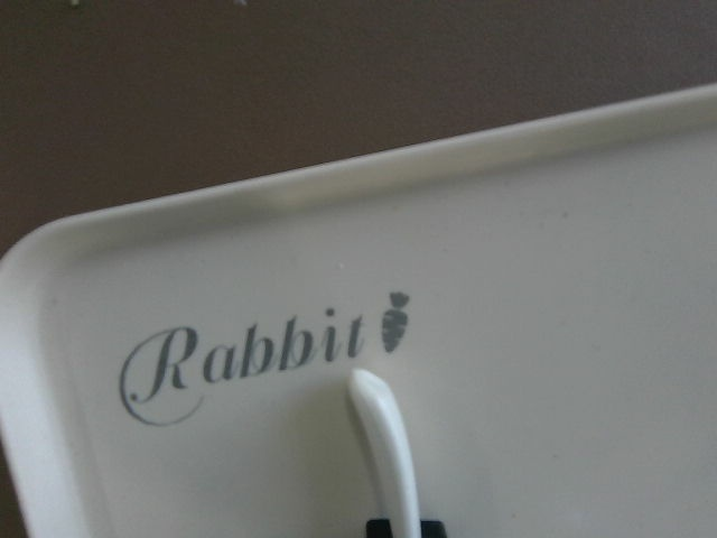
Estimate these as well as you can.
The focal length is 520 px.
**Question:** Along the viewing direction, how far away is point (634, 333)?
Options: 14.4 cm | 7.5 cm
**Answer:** 14.4 cm

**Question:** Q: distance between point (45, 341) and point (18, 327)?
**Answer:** 0.8 cm.

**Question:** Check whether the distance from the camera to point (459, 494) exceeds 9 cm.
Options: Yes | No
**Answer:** Yes

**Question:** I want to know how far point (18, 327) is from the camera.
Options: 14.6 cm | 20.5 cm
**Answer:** 14.6 cm

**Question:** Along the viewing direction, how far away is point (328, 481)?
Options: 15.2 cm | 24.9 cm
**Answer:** 15.2 cm

